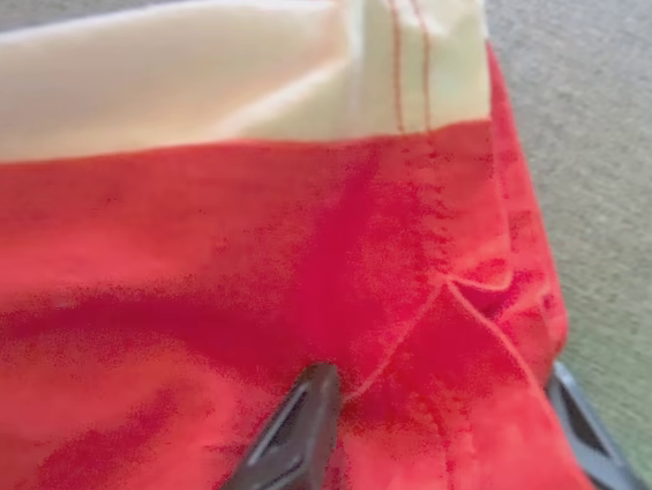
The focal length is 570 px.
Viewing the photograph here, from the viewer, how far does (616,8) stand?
0.136 m

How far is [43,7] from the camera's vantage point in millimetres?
186

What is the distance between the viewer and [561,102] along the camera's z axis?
0.411 ft

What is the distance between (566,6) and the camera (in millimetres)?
141

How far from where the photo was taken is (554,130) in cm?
12.2

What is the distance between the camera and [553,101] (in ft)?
0.414
